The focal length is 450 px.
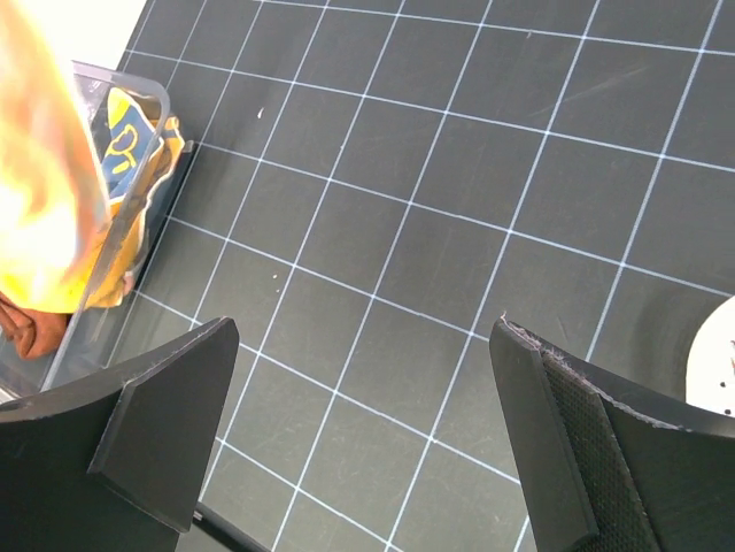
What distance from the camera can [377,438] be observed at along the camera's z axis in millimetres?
452

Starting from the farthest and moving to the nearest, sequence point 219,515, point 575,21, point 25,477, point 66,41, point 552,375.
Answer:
point 66,41 > point 219,515 > point 575,21 > point 552,375 > point 25,477

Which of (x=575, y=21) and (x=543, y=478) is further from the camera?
(x=575, y=21)

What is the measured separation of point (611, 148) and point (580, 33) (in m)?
0.131

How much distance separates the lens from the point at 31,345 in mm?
584

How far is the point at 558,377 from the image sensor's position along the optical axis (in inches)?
3.94

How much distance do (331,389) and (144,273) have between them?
12.21 inches

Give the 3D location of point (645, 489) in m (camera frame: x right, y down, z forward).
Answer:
(0.042, 0.032, 0.067)

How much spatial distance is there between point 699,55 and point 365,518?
0.543m

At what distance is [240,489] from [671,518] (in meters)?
0.509

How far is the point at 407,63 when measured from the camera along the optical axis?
1.701ft

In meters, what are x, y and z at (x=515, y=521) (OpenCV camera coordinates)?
(0.130, 0.219, 0.397)

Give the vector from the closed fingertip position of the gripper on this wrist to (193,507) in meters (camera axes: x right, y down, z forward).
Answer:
(-0.043, 0.043, -0.033)

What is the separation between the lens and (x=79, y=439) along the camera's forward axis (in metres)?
0.070

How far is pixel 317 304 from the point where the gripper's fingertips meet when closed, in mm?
356

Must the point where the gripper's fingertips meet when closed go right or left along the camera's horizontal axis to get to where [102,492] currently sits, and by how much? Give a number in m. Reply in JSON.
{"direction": "left", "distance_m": 0.043}

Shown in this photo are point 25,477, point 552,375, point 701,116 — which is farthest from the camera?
point 701,116

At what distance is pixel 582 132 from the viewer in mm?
437

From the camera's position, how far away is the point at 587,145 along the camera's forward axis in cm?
43.4

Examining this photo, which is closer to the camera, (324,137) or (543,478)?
(543,478)

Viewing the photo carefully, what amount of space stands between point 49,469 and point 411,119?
49.3 centimetres

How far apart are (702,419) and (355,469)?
16.58 inches

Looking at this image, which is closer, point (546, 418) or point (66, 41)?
point (546, 418)

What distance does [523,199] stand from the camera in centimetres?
44.6

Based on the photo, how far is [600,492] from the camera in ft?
0.264

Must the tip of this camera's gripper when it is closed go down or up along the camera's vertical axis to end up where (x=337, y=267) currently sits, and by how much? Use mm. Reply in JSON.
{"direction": "up", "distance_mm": 27}

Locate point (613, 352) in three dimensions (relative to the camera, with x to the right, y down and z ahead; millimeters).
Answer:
(216, 68, 394)
